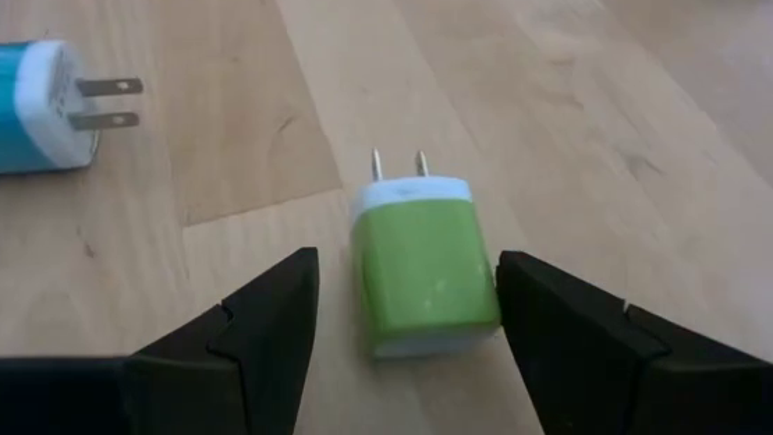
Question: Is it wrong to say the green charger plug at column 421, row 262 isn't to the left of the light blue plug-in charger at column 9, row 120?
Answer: no

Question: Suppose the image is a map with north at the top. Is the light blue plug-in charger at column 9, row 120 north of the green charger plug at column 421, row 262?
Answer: yes

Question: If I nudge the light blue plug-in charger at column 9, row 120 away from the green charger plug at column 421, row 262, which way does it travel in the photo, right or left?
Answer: left

